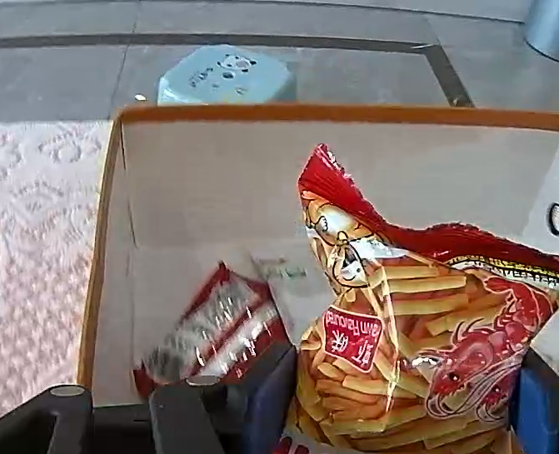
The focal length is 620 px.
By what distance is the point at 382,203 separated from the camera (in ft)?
1.344

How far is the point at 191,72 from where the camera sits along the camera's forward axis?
1.062 meters

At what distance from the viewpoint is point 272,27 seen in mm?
1514

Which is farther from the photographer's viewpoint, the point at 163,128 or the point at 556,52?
the point at 556,52

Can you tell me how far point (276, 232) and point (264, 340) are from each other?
0.098 m

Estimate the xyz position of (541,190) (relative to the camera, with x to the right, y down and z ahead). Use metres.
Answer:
(0.186, -0.026, 0.416)

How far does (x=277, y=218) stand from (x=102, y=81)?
102.6 centimetres

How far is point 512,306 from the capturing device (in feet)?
0.396

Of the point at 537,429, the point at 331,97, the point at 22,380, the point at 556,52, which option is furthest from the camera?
the point at 556,52

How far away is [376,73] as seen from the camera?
1.393 metres

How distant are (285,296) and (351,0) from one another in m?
1.415

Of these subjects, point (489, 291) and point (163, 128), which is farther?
point (163, 128)

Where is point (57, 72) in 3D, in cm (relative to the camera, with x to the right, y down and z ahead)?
(-51.5, -34.0, 132.6)

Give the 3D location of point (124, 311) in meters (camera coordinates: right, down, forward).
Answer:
(-0.087, 0.046, 0.337)

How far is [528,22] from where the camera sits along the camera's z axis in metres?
1.563

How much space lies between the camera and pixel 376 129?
368mm

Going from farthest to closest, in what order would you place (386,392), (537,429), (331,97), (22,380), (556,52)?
(556,52) > (331,97) > (22,380) > (386,392) > (537,429)

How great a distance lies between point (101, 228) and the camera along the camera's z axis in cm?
27.9

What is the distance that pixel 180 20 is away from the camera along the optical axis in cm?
151.6

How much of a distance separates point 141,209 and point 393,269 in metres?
0.287

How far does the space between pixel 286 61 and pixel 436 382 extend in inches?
53.28

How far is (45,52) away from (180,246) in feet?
3.816

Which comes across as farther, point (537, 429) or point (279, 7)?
point (279, 7)
